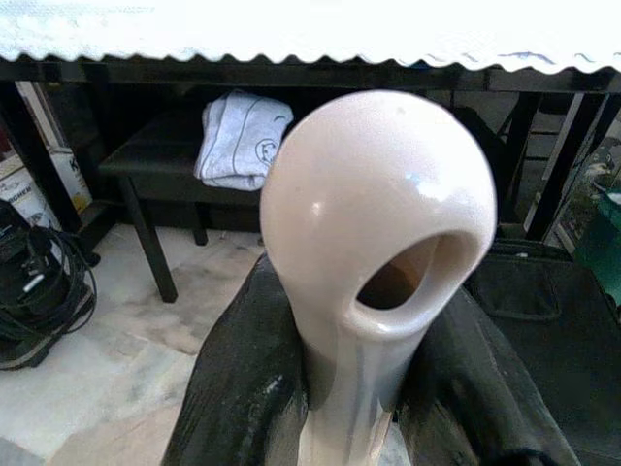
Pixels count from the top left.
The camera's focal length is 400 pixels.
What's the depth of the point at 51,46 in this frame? The depth is 73.0 centimeters.
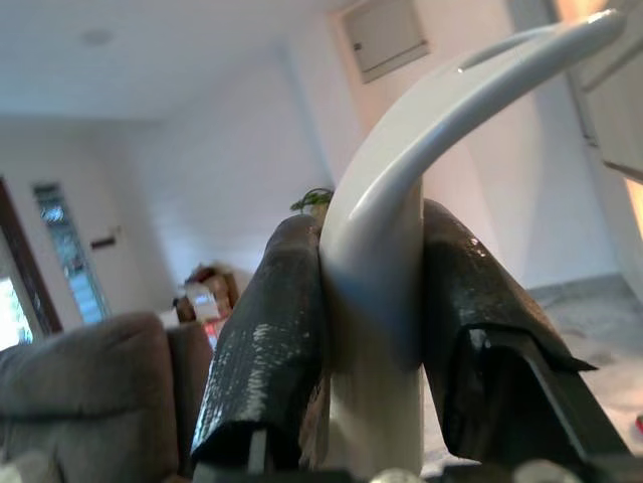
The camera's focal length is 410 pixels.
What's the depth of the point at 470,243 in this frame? The depth is 7.1 centimeters.
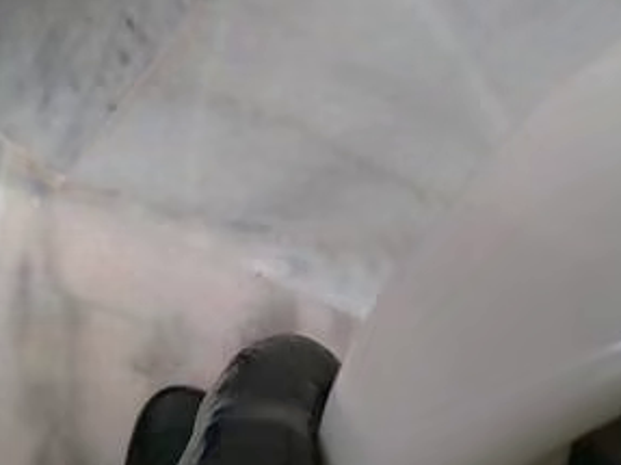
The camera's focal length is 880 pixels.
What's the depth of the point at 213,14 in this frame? The depth is 66.4 centimeters.
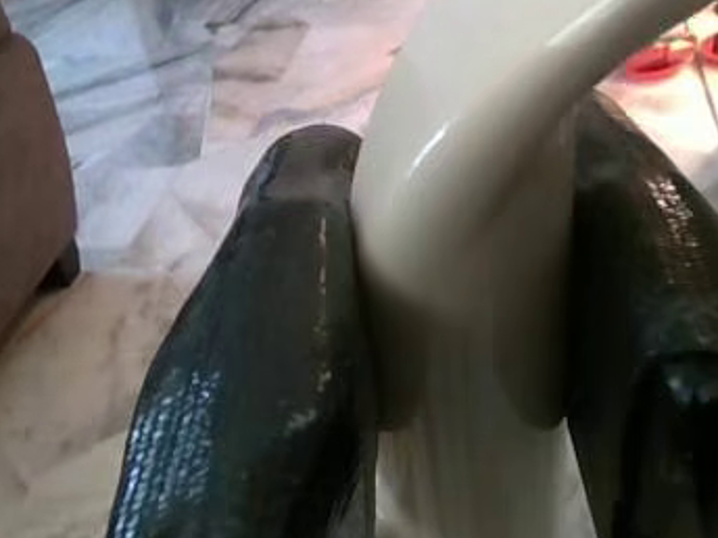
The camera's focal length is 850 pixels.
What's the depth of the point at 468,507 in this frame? The depth is 9.1 centimeters.
